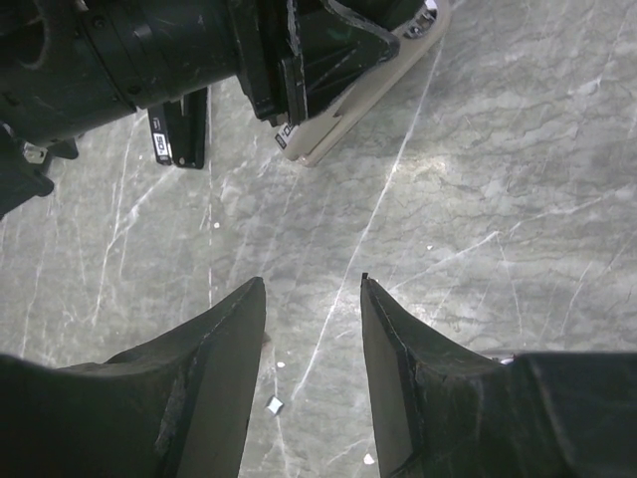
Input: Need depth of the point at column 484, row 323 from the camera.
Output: 26.7 centimeters.
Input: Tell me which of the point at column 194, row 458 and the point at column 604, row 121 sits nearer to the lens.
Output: The point at column 194, row 458.
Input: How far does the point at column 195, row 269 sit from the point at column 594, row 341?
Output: 33.5 centimeters.
